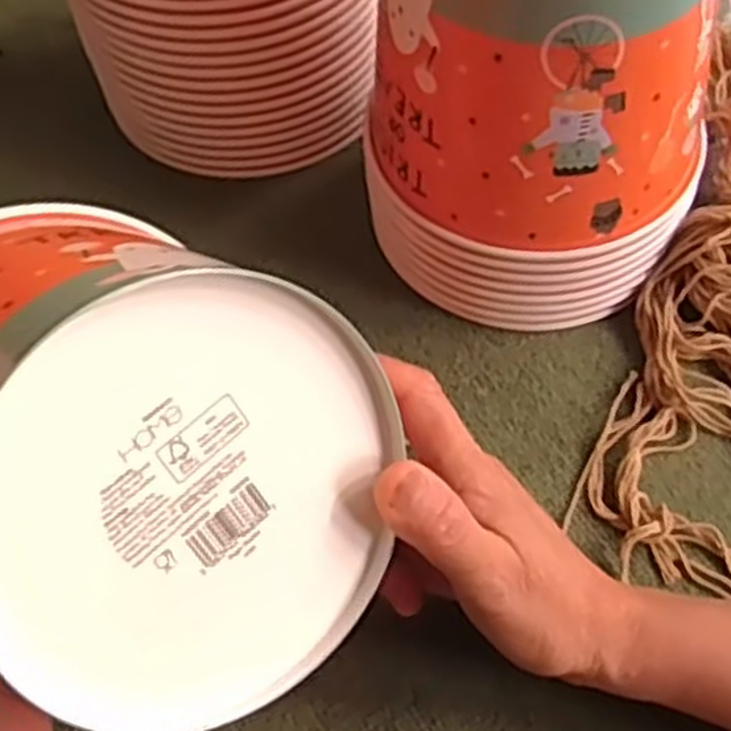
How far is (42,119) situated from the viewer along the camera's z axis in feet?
1.853

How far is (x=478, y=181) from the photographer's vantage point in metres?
0.401

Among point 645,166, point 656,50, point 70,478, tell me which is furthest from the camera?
point 645,166

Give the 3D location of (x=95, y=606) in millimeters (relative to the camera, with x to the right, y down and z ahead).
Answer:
(-71, 65, 272)

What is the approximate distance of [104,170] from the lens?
54.5 centimetres

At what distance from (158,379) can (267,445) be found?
0.131 ft

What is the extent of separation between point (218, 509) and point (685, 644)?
0.173 metres

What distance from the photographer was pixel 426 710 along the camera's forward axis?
383 mm

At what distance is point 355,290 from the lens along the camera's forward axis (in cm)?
49.0

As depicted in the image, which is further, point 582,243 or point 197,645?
point 582,243

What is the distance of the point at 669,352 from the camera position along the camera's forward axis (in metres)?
0.442

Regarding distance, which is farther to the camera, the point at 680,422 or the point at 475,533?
the point at 680,422

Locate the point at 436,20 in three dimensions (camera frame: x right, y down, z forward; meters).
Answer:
(0.027, -0.128, 0.357)

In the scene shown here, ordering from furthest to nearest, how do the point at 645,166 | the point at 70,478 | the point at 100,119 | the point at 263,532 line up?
the point at 100,119, the point at 645,166, the point at 263,532, the point at 70,478

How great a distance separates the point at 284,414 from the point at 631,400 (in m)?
0.203

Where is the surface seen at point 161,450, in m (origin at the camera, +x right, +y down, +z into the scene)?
(-0.056, 0.024, 0.280)

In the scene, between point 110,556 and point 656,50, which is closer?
point 110,556

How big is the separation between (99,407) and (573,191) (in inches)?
8.56

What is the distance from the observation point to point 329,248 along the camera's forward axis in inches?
19.88

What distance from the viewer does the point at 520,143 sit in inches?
14.79

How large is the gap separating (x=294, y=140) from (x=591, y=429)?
22.0 cm

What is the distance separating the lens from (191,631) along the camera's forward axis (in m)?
0.289
